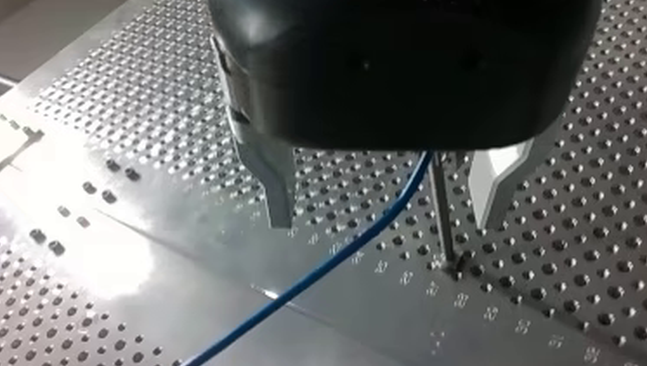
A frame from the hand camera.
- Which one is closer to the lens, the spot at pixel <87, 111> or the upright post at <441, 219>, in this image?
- The upright post at <441, 219>
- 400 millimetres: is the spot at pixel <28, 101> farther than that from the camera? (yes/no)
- Yes
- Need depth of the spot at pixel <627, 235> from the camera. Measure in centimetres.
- 34 centimetres
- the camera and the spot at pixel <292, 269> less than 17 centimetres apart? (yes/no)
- No
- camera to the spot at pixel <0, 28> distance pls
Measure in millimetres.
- 2608 millimetres
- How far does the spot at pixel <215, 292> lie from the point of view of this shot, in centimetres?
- 39 centimetres
